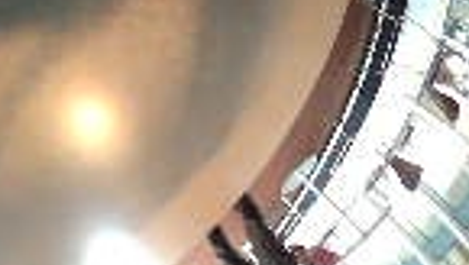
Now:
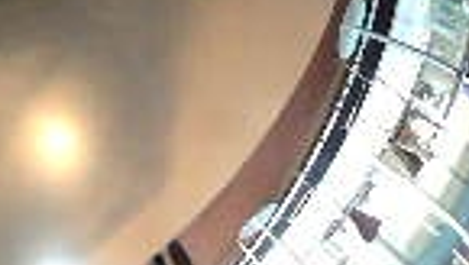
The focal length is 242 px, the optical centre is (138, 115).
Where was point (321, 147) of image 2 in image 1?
[357, 94]
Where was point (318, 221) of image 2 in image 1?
[360, 170]
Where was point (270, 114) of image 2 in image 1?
[283, 128]
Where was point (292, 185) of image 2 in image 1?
[331, 136]
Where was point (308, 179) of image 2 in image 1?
[347, 128]
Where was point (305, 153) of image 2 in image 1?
[342, 102]
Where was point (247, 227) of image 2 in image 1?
[289, 182]
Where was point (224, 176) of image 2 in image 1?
[241, 187]
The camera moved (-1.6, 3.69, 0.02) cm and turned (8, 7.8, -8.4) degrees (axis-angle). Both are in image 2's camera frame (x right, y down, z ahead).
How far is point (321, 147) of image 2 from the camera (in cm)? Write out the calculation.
Match in image 1: (357, 94)
Lens distortion: too large to triangulate
Depth by eye ≈ 239.1 cm
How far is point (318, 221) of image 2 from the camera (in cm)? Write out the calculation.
Match in image 1: (360, 170)
Lens distortion: too large to triangulate
Depth by eye ≈ 227.7 cm
